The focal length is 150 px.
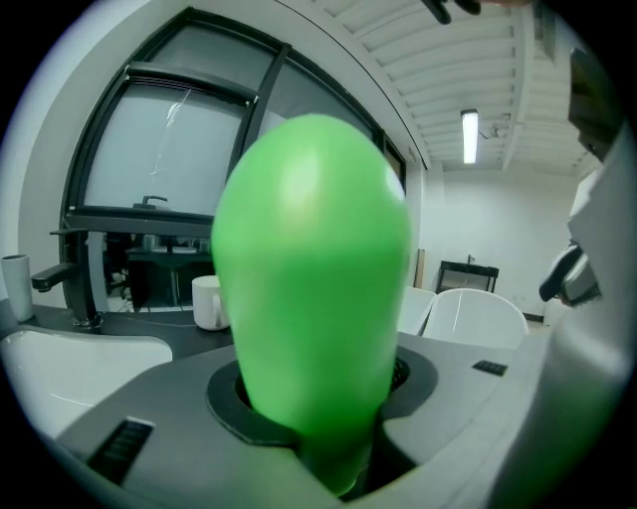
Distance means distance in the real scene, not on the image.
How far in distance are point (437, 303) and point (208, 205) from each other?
157.9 cm

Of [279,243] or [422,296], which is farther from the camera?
[422,296]

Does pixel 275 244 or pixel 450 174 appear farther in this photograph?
pixel 450 174

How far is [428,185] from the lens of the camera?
252.9cm

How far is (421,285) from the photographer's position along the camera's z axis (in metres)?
2.671

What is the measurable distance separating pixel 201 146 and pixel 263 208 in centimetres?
97.4

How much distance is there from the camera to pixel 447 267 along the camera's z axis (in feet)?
7.077

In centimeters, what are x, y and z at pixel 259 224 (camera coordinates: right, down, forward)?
(-1.8, -0.8, 4.1)

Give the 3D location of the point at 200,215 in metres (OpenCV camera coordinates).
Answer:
(-0.594, -0.187, 0.619)

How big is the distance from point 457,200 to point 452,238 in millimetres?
764

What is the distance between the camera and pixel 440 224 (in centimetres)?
249.1

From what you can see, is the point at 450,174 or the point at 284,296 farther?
the point at 450,174

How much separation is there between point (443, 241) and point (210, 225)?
348.6 cm

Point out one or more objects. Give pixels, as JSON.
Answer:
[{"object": "bottle", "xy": [314, 288]}]

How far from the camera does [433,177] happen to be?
2.467m

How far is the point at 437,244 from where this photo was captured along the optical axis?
2539mm

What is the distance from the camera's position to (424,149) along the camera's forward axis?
207.0cm

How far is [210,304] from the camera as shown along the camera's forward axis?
223 mm
